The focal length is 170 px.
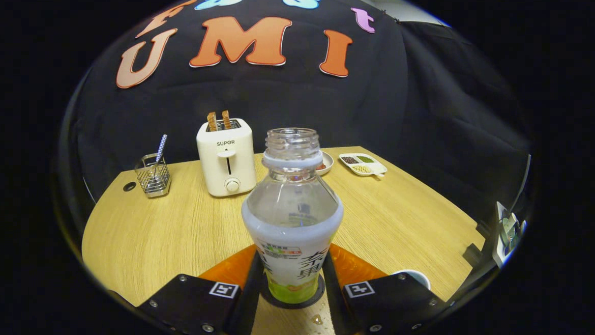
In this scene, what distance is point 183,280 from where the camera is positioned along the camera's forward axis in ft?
0.18

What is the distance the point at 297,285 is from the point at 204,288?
0.277 ft

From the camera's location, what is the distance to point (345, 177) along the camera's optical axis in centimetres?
47.7

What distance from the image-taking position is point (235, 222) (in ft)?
0.92

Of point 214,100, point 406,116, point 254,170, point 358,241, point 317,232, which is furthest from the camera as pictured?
point 406,116

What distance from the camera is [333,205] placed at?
0.09m

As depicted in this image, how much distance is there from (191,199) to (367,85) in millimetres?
927

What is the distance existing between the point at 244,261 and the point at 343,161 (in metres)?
0.52

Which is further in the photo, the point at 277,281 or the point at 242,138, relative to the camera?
the point at 242,138

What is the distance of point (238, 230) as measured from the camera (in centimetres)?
26.5

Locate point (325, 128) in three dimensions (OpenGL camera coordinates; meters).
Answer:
(0.129, 0.208, -0.738)

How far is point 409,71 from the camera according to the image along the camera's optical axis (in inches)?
30.33

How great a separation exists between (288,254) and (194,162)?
52.3 cm

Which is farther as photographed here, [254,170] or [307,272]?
[254,170]

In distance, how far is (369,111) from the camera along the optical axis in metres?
0.81

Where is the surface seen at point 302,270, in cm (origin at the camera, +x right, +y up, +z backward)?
(0.4, -8.0, -9.4)

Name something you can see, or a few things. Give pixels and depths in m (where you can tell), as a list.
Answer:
- toaster (226, 159): 0.309 m
- bottle (292, 224): 0.078 m
- dark coaster (314, 297)
- table (168, 230): 0.226 m
- wire basket (153, 177)

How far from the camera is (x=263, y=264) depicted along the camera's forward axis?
4.33 inches
